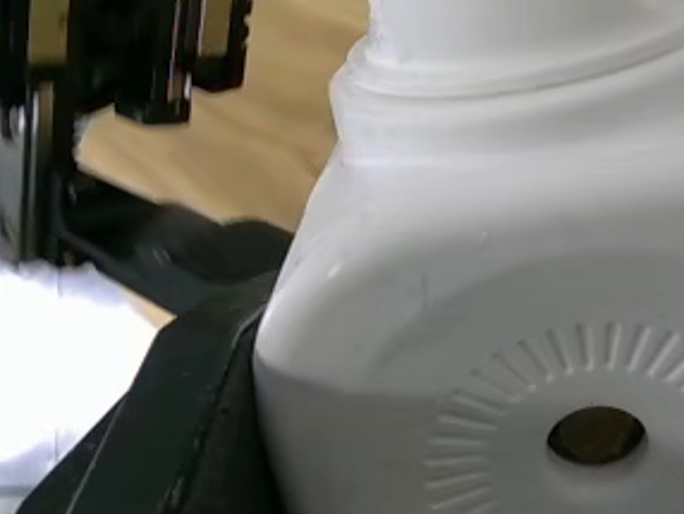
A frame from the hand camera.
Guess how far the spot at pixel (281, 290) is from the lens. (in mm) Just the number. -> 81
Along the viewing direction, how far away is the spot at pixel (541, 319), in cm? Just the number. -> 7
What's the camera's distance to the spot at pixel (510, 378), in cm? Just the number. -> 7
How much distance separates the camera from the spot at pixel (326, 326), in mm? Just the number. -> 75
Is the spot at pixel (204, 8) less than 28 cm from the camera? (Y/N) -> Y
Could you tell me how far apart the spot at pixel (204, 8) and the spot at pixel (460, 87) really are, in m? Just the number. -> 0.12
